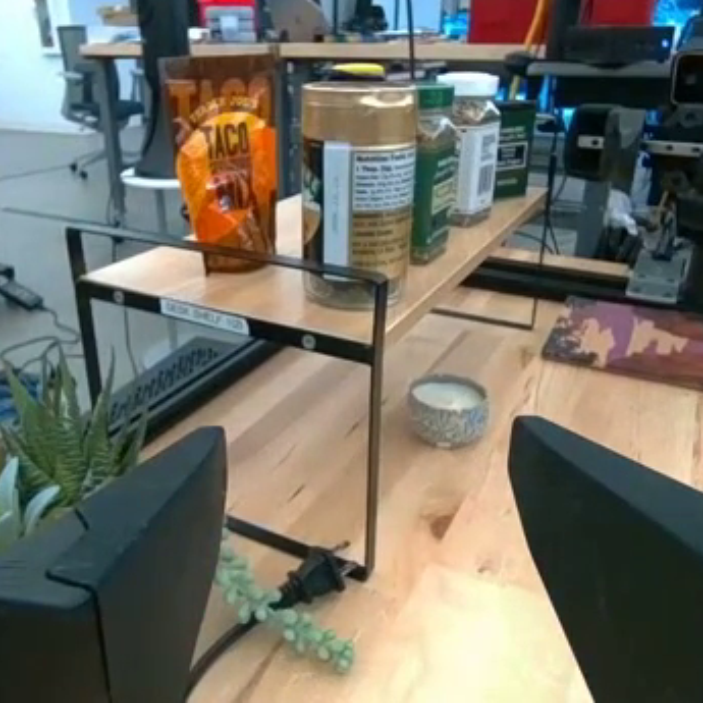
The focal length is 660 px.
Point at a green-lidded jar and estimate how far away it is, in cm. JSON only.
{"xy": [437, 139], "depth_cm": 39.0}
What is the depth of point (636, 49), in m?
0.981
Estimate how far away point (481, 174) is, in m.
0.489
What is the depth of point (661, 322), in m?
0.669
